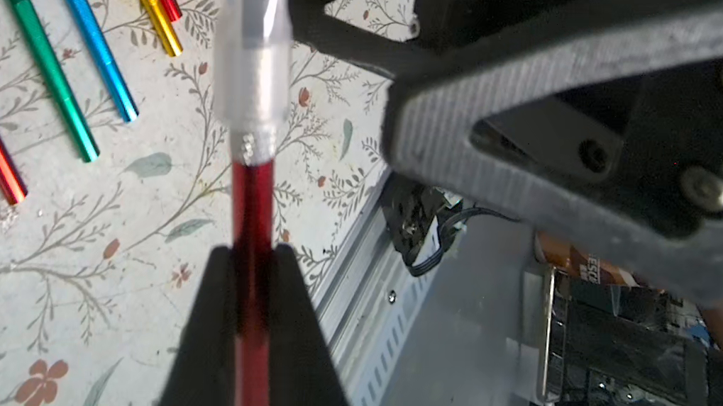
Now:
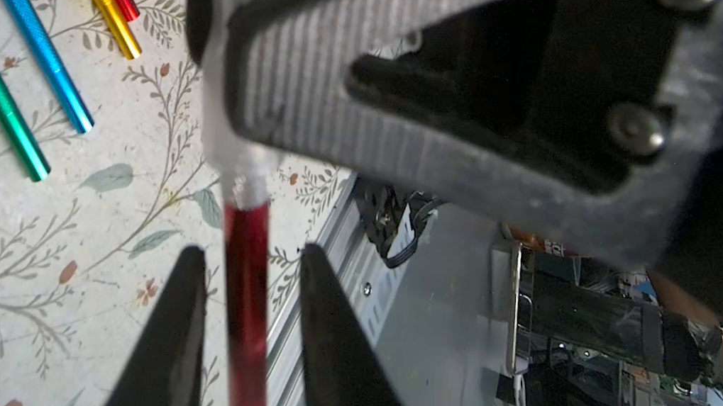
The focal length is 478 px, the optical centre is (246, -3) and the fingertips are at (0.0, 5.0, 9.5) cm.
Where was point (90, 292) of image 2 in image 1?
[130, 270]
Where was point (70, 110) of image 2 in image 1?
[118, 100]
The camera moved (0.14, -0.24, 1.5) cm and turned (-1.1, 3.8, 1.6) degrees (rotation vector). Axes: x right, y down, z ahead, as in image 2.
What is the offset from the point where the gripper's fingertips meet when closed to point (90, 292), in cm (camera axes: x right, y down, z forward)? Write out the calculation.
Match in image 1: (130, 270)
Lens distortion: small
Without the rotation = (130, 270) rotated by (1.1, -3.8, -1.6) degrees = (105, 266)
Disparity in y = 266 − 292 = -26 px
Pixels from centre = 266 − (-3) = 269 px
Depth = (focal length × move down − pixels from centre × move ahead) ÷ disparity = (478 × (-0.24) − 269 × 1.5) ÷ (-26) = (-114.72 − 403.5) ÷ (-26) = -518.22 ÷ (-26) = 19.9 cm
Right of the camera ≈ -6.6 cm
Down from the camera ≈ 11.5 cm
From the fingertips = (right, down, depth) − fingertips = (-6.6, 11.5, 19.9) − (0.0, 5.0, 9.5) = (-6.6, 6.5, 10.4) cm
If I closed now, would that point be between the fingertips? no
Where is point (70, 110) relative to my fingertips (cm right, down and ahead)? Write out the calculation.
Match in image 1: (118, 100)
Lens distortion: small
Without the rotation = (118, 100) rotated by (1.1, -3.8, -1.6) degrees = (87, 96)
Disparity in x = 87 − 70 = 17 px
Pixels from centre = 87 − 246 = -159 px
Depth = (focal length × move right − pixels from centre × move ahead) ÷ disparity = (478 × 0.14 − (-159) × 1.5) ÷ 17 = (66.92 − (-238.5)) ÷ 17 = 305.42 ÷ 17 = 18.0 cm
Right of the camera ≈ -6.6 cm
Down from the camera ≈ 4.0 cm
From the fingertips = (right, down, depth) − fingertips = (-6.6, 4.0, 18.0) − (0.0, 5.0, 9.5) = (-6.6, -1.0, 8.5) cm
If I closed now, would that point be between the fingertips? no
